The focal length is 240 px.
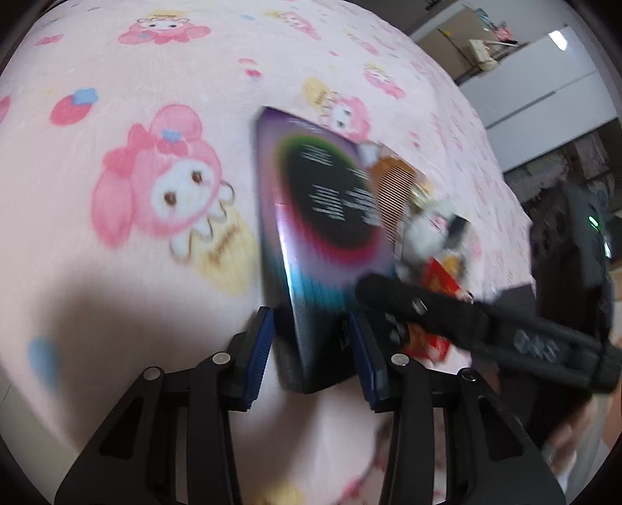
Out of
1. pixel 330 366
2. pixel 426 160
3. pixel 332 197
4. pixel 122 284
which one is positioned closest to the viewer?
pixel 122 284

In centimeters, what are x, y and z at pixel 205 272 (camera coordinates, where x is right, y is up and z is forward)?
(-4.5, -0.8, 9.6)

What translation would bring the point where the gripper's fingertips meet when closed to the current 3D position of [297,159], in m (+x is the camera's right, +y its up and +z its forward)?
(-0.007, 0.091, 0.003)

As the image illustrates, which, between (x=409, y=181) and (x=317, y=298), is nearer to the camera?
(x=317, y=298)

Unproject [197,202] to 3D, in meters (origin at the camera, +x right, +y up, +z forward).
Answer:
(-0.052, 0.024, 0.100)

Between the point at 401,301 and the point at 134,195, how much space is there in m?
0.123

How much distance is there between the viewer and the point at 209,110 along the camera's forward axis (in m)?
0.115

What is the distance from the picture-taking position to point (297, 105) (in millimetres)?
171

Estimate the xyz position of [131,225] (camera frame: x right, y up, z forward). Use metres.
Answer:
(-0.070, 0.011, 0.075)

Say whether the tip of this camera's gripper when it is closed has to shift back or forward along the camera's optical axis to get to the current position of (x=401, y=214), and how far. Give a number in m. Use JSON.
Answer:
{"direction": "forward", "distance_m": 0.079}

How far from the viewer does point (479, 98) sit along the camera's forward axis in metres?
1.145

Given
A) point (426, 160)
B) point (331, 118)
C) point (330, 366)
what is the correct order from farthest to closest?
point (426, 160) → point (331, 118) → point (330, 366)

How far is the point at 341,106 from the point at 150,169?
0.640 feet

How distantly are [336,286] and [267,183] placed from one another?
6.5 cm

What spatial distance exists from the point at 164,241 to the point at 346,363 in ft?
0.331

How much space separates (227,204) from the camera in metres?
0.113

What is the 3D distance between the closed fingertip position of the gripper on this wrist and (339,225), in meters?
0.054

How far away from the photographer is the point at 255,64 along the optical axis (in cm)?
15.0

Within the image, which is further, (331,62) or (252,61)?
(331,62)

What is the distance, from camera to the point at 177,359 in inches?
3.21

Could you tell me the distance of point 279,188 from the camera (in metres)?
0.121

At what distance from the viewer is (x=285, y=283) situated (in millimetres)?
107

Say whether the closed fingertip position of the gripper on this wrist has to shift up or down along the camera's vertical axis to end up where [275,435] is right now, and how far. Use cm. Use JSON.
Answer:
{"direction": "down", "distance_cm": 6.9}

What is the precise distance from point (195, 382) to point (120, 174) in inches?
3.42

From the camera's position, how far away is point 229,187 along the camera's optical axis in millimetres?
116

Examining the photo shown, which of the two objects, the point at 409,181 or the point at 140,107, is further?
the point at 409,181

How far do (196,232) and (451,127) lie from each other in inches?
26.76
